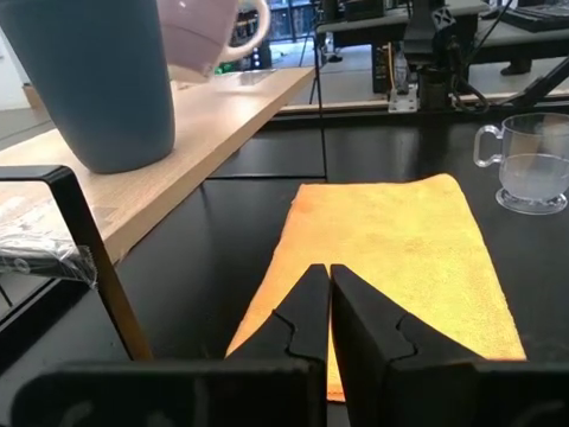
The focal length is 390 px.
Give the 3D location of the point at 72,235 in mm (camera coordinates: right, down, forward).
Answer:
(-74, 8, 135)

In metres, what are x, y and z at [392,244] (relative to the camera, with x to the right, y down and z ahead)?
(0.102, 0.030, 0.357)

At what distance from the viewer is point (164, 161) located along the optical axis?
8.98 inches

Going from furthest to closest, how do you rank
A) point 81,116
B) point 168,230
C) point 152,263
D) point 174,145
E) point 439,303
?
point 168,230 → point 152,263 → point 439,303 → point 174,145 → point 81,116

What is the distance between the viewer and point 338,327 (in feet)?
0.284

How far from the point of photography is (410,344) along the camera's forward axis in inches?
2.42

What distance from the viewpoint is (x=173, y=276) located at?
371 mm

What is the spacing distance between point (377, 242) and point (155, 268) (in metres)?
0.221

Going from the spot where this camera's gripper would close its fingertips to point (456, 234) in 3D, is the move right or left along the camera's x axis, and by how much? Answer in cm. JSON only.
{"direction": "right", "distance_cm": 15.0}

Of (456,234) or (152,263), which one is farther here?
(152,263)

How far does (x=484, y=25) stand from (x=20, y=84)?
5.088 metres

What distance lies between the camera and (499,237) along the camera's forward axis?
0.349 meters

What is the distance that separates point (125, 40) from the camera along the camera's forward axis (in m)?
0.188

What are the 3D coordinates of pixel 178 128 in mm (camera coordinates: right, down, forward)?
(-79, -63, 288)

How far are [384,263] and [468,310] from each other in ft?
0.264

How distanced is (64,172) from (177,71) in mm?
215

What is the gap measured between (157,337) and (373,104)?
601 mm

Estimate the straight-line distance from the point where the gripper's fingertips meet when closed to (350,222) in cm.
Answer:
30.0

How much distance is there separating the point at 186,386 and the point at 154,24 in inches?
8.30

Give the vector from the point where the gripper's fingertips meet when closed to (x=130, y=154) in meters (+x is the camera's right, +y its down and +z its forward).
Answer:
(-0.098, -0.053, 0.106)

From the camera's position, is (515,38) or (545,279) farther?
(515,38)

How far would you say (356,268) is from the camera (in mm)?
334

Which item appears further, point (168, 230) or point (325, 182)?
point (325, 182)

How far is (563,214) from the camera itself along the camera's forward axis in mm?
368

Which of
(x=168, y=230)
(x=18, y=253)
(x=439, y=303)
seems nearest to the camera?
(x=18, y=253)

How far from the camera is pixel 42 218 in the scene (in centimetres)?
17.0

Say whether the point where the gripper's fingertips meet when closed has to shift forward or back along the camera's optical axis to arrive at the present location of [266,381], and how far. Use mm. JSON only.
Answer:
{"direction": "back", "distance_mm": 74}
